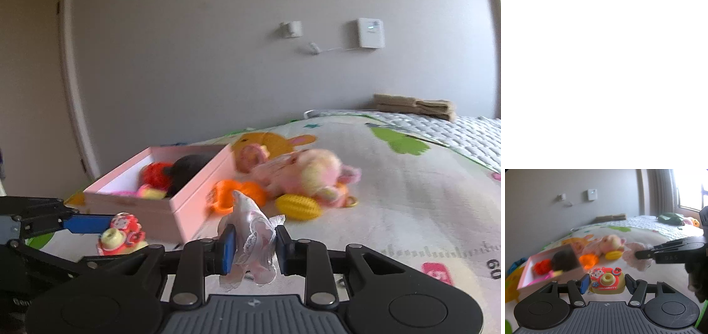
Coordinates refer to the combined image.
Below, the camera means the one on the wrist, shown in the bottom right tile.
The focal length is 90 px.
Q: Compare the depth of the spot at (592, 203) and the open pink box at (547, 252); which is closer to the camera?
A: open pink box at (547, 252)
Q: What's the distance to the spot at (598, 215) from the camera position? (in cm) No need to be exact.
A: 125
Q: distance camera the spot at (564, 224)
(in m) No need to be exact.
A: 1.07
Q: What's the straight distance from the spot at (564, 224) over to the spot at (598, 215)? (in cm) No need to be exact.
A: 49
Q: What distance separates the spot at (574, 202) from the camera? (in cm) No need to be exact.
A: 102
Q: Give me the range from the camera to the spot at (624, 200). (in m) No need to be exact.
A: 1.40
